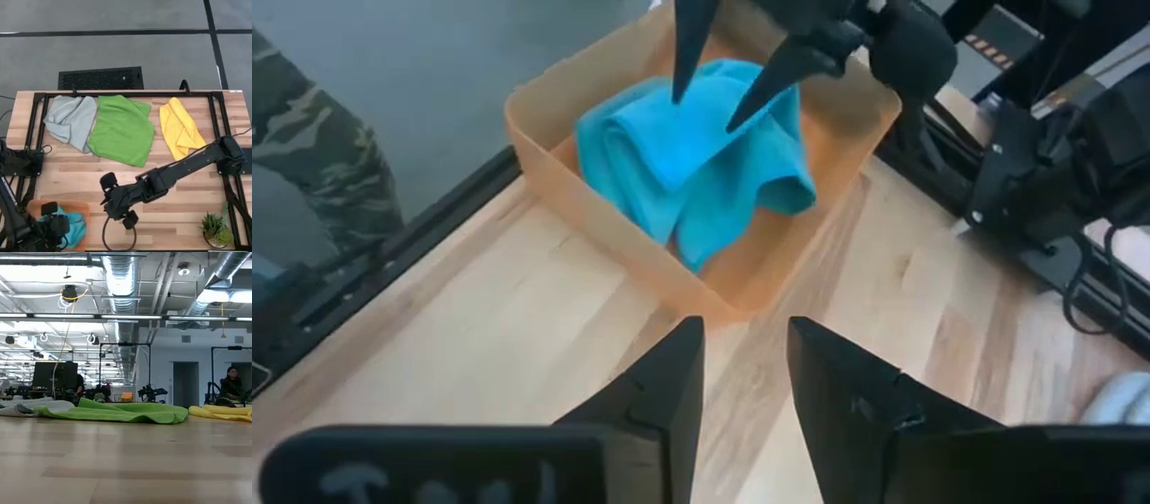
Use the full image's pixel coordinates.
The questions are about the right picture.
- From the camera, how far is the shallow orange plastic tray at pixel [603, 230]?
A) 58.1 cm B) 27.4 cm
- B
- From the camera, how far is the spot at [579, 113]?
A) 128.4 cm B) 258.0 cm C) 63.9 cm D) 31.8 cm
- D
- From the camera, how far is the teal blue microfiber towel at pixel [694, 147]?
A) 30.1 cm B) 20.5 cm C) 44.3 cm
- A
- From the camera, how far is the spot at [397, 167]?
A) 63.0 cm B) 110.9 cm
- B
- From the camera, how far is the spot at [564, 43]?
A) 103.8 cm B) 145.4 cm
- B
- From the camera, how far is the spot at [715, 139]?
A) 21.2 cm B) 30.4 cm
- B
